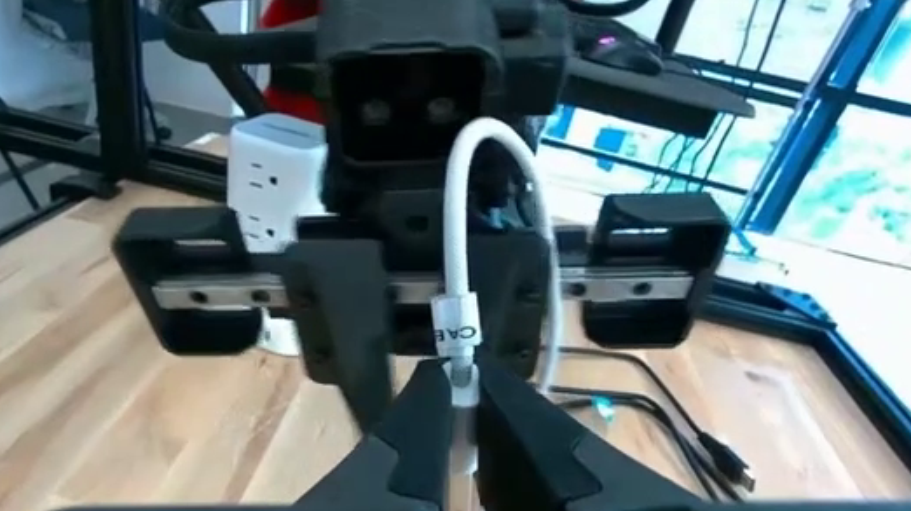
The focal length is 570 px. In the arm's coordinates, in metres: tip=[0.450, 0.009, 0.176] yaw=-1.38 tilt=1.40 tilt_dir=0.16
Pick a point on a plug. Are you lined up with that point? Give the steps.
Plug: pixel (730, 463)
Spot straight below the gripper: (466, 387)
Error right in the picture ~ 0.239 m
Error up in the picture ~ 0.182 m (measured in the arm's xy plane; from this camera angle, the point appears below the landing spot)
Picture right, in the arm's axes = (cos(yaw), sin(yaw)) = (cos(-1.38), sin(-1.38)) = (0.190, -0.982)
Picture up, in the arm's axes = (-sin(yaw), cos(yaw)) = (0.982, 0.190)
Move = error right * picture right + error up * picture up = 0.239 * (0.190, -0.982) + 0.182 * (0.982, 0.190) = (0.224, -0.200) m
New position = tip + move = (0.450, 0.009) + (0.224, -0.200) = (0.674, -0.191) m
Distance to move = sqrt(0.224**2 + (-0.200)**2) = 0.300 m
Lined up (within 0.02 m)? 0.300 >= 0.02, so no
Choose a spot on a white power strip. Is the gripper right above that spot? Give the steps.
White power strip: pixel (276, 152)
Spot straight below the gripper: (466, 387)
Error right in the picture ~ -0.087 m
Error up in the picture ~ 0.255 m
Picture right, in the arm's axes = (cos(yaw), sin(yaw)) = (cos(-1.38), sin(-1.38)) = (0.190, -0.982)
Picture up, in the arm's axes = (-sin(yaw), cos(yaw)) = (0.982, 0.190)
Move = error right * picture right + error up * picture up = -0.087 * (0.190, -0.982) + 0.255 * (0.982, 0.190) = (0.234, 0.134) m
New position = tip + move = (0.450, 0.009) + (0.234, 0.134) = (0.684, 0.143) m
Distance to move = sqrt(0.234**2 + 0.134**2) = 0.270 m
Lined up (within 0.02 m)? 0.270 >= 0.02, so no
